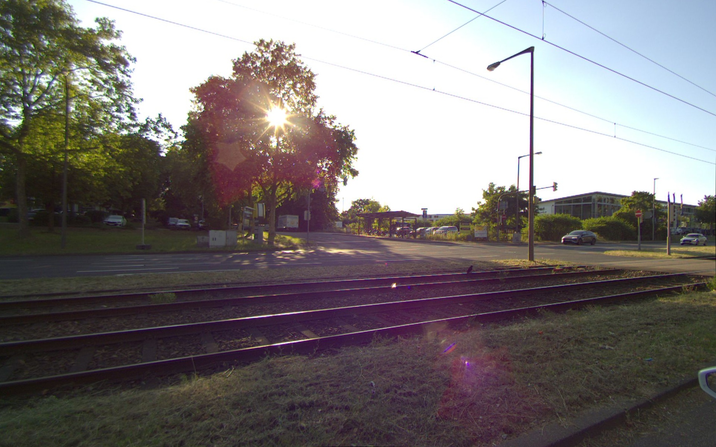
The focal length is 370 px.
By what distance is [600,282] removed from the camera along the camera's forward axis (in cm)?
1085

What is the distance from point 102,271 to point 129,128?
58.3 feet

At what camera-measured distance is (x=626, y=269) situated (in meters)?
14.4

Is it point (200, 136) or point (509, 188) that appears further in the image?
point (509, 188)

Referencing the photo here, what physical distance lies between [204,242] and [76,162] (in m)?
11.8

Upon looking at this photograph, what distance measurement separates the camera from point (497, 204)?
42.8m

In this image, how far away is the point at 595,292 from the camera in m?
9.23

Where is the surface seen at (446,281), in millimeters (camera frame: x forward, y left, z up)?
(10384, -2437, -1510)

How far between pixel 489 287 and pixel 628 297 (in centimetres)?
301

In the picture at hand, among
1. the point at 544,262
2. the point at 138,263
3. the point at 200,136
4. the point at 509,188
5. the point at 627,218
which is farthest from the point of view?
the point at 627,218

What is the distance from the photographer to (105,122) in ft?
90.5

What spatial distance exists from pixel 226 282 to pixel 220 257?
364 inches

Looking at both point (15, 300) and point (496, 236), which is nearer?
point (15, 300)

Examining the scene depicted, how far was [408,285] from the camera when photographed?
9.64m

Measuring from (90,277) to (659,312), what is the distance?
40.4ft

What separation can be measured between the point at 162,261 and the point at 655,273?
61.9ft

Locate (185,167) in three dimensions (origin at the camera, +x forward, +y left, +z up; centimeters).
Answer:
(4502, 2147, 691)

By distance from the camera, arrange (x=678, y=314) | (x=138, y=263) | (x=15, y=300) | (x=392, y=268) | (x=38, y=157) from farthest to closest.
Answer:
(x=38, y=157) > (x=138, y=263) > (x=392, y=268) > (x=15, y=300) > (x=678, y=314)

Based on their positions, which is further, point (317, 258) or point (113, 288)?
point (317, 258)

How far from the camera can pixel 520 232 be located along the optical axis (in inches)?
1883

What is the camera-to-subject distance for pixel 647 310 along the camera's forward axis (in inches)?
249

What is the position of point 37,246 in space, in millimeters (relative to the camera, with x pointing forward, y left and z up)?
(21761, 19163, -1181)

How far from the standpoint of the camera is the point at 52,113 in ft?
74.8
